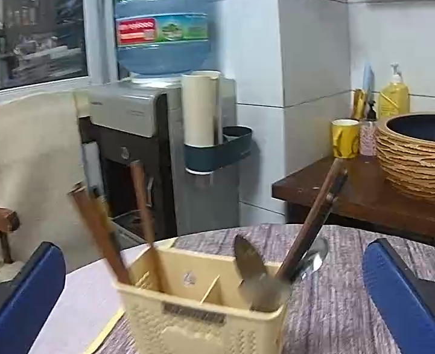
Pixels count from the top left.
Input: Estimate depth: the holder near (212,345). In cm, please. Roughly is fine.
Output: That's 28 centimetres.
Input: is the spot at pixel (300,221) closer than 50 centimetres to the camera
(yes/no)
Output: No
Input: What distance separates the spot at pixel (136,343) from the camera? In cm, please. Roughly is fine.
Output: Roughly 32 centimetres.
